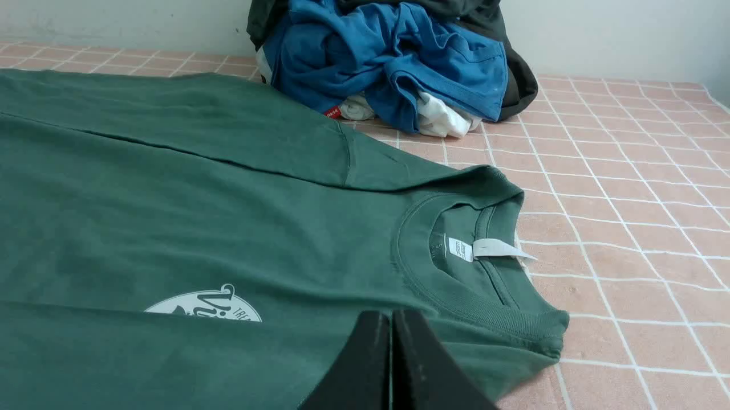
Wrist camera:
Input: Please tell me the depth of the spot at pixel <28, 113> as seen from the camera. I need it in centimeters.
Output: 50.9 centimetres from the camera.
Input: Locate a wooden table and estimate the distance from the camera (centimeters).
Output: I can't spot any wooden table.
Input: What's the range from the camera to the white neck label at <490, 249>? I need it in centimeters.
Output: It's roughly 38.5 centimetres from the lens.
